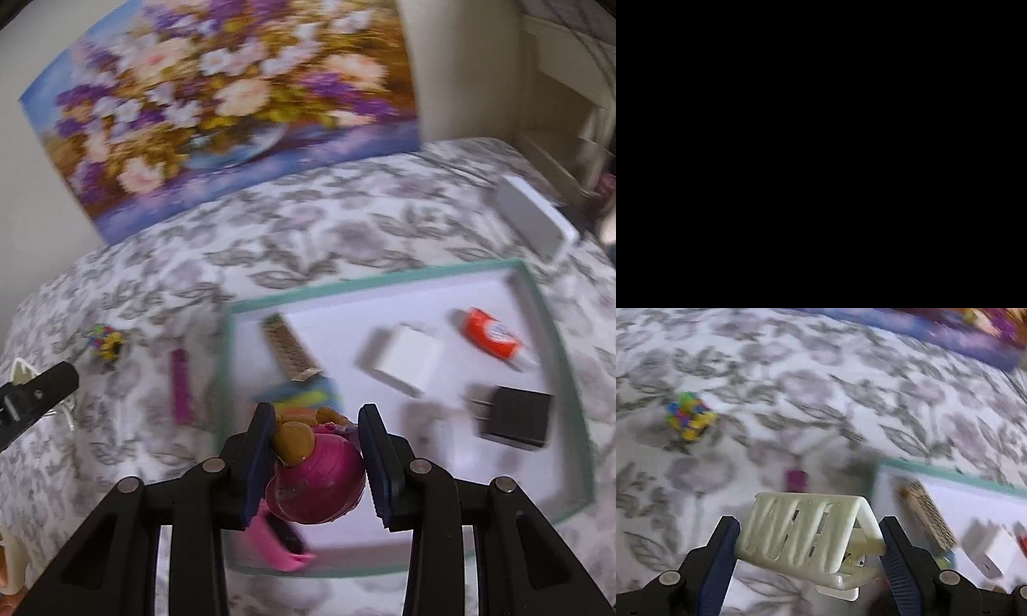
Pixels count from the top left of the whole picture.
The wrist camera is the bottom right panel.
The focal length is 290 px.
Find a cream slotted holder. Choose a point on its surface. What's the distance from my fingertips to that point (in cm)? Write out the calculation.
Where the fingertips would meet: at (805, 523), depth ≈ 13.1 cm
Cream slotted holder: at (803, 537), depth ≈ 9.3 cm
Forward = object depth − fingertip depth = 9.3 − 13.1 = -3.8 cm
Right of the fingertips ≈ -0.1 cm
Down from the fingertips ≈ -0.5 cm
Total distance = √(forward² + right² + down²) = √((-3.8)² + (-0.1)² + (-0.5)²) = 3.8 cm
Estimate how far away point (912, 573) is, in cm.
7.6
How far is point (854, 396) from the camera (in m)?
0.327
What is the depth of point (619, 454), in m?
0.258
